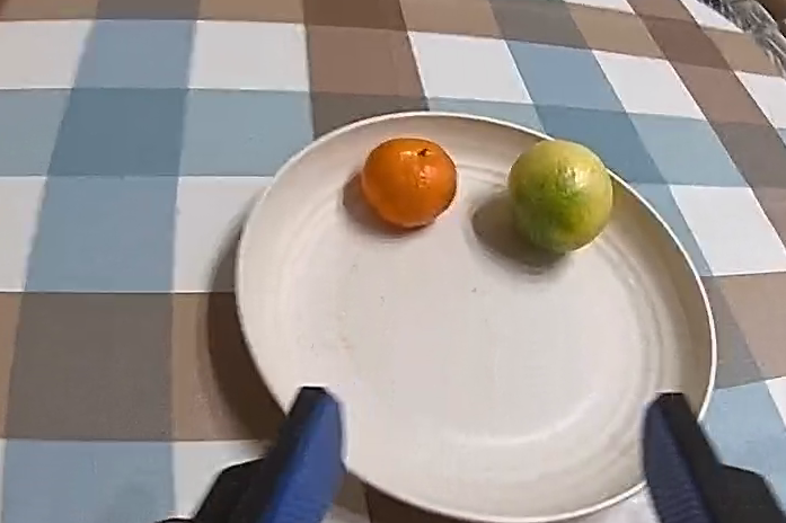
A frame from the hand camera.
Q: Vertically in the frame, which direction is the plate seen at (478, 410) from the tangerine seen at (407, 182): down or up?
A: Down
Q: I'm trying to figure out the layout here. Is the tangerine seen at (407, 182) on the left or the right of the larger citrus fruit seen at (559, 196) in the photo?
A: Left
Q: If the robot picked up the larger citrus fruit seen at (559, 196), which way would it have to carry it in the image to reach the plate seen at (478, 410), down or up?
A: Down
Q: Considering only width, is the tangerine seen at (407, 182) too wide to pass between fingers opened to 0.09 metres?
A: No
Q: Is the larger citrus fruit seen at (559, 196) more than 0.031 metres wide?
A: Yes
